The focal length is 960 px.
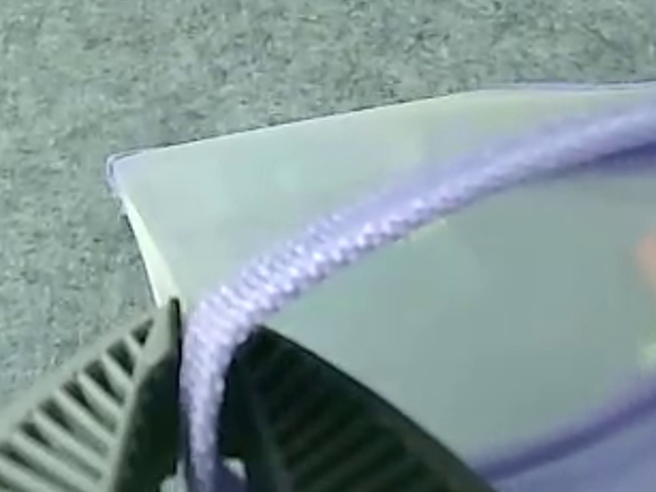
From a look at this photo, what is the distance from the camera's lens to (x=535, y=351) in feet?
0.873

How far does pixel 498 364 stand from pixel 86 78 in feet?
0.576

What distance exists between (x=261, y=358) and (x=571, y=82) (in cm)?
22.9

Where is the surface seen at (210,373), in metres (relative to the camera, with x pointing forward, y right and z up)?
(0.120, -0.015, -0.016)

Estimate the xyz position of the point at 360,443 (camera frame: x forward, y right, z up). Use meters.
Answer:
(0.108, 0.003, -0.022)

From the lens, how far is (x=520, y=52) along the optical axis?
1.085ft

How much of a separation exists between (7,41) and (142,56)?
0.052m

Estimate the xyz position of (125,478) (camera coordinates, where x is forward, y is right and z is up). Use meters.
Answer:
(0.100, -0.021, -0.024)

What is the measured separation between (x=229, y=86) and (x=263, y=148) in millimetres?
33

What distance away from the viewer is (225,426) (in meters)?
0.122

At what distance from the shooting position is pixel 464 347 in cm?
26.7

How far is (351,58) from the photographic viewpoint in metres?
0.334

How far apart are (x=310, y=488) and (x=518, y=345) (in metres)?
0.174

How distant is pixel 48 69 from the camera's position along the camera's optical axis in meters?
0.339

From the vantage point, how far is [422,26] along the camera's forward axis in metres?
0.338

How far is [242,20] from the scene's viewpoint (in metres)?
0.343

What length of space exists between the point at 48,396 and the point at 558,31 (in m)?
0.265

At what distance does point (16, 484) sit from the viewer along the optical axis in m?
0.097
